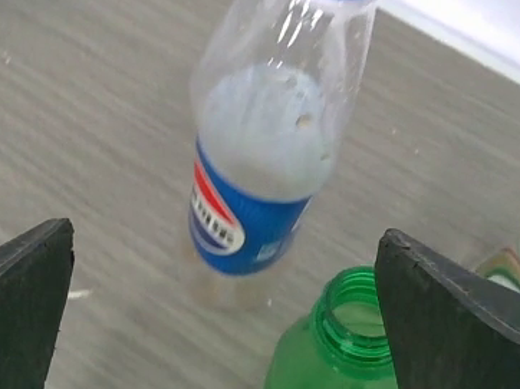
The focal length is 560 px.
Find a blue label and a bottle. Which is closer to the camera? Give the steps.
Blue label: pixel (243, 233), depth ≈ 22.0 cm
Bottle: pixel (275, 82), depth ≈ 16.9 cm
Depths: 16.9 < 22.0
Closer: bottle
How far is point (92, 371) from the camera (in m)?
0.290
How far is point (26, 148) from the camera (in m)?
0.352
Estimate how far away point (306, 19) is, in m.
0.150
